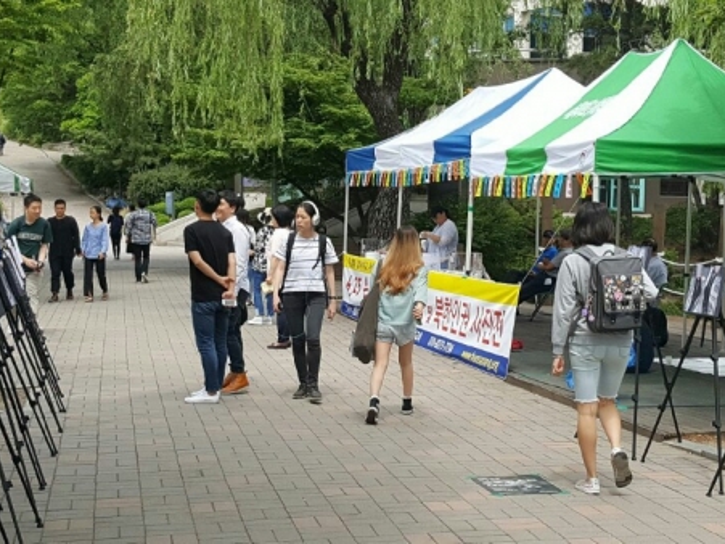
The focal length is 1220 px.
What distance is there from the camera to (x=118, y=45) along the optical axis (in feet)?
106

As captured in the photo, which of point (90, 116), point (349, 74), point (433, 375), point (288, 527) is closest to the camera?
point (288, 527)

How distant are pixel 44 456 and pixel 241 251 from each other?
5296mm

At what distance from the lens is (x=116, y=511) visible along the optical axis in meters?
7.36

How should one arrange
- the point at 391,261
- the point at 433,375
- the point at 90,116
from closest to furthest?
1. the point at 391,261
2. the point at 433,375
3. the point at 90,116

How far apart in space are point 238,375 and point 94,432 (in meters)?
2.13

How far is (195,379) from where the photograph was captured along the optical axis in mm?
12948

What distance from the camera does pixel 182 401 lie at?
37.7ft

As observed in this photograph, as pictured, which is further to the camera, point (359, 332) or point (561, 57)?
point (561, 57)

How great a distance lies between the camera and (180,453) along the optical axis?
9.08m

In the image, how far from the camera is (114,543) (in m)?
6.64

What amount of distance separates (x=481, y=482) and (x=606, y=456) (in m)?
1.40

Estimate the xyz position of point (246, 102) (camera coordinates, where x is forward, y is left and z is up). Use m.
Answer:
(21.16, 1.99, 2.93)

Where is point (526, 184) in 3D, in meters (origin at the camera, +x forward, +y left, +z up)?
(13.00, -1.75, 0.93)

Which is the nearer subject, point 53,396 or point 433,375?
point 53,396

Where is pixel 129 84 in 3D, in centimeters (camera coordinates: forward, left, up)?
(3229, 611, 491)

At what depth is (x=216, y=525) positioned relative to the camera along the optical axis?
23.0 feet

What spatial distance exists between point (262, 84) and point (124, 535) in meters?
15.3

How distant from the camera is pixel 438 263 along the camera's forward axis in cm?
1832

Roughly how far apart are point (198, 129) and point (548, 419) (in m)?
17.3

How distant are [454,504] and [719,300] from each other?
2.37m

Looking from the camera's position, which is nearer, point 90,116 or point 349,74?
point 349,74

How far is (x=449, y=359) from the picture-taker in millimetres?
14819
